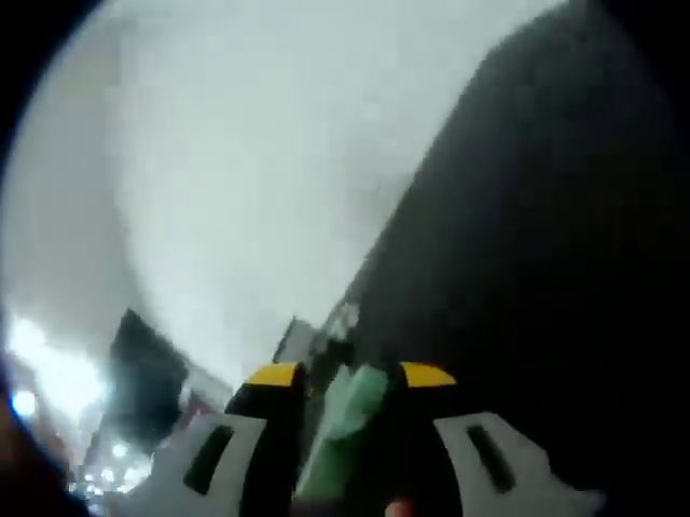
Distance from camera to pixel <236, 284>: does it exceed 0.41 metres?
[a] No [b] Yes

[b]

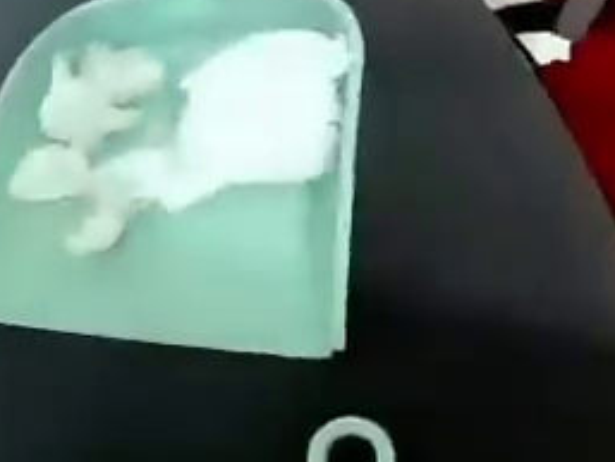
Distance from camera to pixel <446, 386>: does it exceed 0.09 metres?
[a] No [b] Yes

[b]

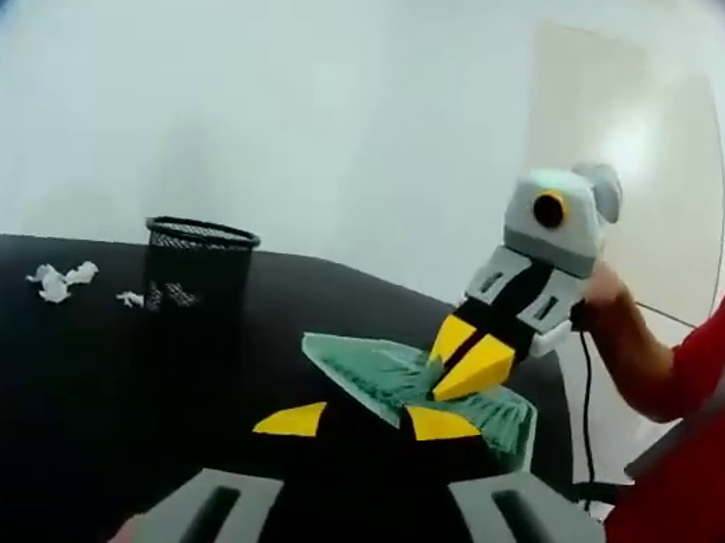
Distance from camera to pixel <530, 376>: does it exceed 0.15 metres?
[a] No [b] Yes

[b]

